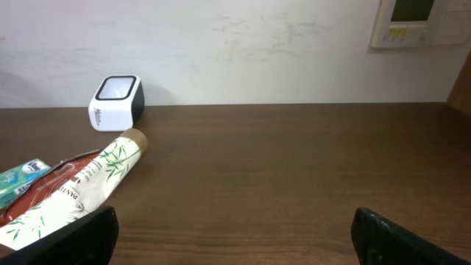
forward reach from fingertips to the teal packet ... 206 millimeters
the teal packet L/R of the jaws ... left
